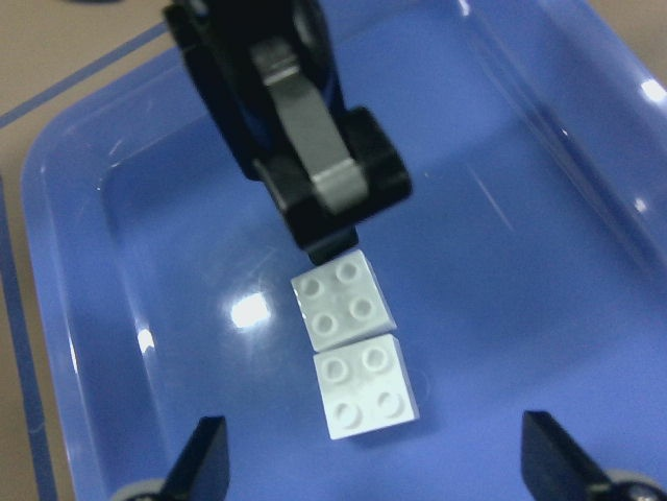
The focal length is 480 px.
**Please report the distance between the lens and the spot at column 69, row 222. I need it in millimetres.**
239 millimetres

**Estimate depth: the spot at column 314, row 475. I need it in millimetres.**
194 millimetres

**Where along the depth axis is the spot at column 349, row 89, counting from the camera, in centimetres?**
24.3 centimetres

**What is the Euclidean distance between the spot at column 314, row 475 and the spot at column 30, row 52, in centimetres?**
31.9 centimetres

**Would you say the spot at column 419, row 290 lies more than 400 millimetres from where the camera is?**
no

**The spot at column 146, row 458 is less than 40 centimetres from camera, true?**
yes

